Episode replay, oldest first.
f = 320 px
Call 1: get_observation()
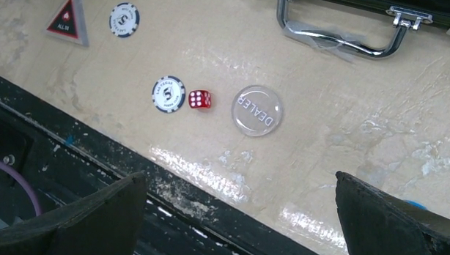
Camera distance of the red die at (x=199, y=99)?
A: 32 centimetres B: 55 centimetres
A: 32 centimetres
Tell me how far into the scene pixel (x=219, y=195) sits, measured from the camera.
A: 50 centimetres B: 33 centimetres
B: 33 centimetres
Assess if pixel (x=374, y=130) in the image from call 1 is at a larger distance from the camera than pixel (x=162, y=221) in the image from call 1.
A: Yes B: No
B: No
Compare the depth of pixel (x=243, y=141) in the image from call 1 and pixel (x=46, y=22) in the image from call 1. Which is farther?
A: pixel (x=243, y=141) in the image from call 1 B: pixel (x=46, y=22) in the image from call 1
B: pixel (x=46, y=22) in the image from call 1
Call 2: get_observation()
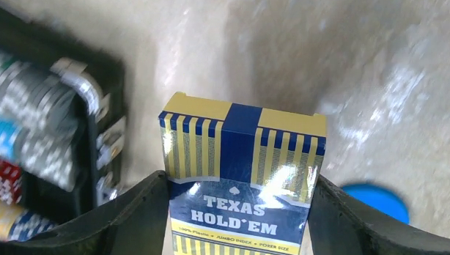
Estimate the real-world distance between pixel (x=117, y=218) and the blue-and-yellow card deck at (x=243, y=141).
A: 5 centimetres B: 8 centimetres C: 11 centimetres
A: 5 centimetres
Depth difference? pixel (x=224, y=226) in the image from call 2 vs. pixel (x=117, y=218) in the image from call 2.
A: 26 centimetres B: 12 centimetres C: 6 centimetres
C: 6 centimetres
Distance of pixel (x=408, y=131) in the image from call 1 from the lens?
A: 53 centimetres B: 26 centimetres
B: 26 centimetres
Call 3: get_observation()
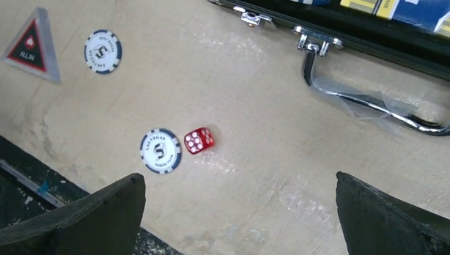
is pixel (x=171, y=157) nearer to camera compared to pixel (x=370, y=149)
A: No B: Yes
A: No
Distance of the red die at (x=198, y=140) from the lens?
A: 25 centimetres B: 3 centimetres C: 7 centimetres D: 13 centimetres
A: 25 centimetres
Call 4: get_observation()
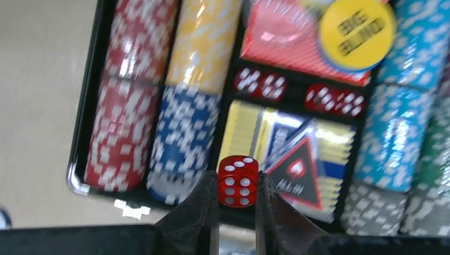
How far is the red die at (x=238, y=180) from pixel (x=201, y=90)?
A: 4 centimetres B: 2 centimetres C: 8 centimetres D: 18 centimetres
C: 8 centimetres
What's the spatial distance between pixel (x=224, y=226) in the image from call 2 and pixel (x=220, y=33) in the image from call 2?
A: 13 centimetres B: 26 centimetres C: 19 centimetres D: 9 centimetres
D: 9 centimetres
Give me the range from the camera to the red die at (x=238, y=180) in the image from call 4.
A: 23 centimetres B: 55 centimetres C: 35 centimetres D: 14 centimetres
D: 14 centimetres
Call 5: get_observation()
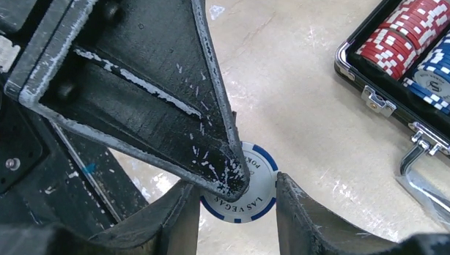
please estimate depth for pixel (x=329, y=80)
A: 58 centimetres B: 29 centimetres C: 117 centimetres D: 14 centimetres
B: 29 centimetres
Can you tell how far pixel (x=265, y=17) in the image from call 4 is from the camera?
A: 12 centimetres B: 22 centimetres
B: 22 centimetres
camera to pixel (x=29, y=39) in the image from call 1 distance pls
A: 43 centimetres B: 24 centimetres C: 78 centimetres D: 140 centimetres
A: 43 centimetres
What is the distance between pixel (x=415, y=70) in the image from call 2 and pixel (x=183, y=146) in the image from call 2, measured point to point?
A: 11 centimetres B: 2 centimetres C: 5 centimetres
A: 11 centimetres
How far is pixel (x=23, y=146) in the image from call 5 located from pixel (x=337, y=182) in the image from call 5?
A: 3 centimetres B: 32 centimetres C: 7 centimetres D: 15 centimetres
B: 32 centimetres
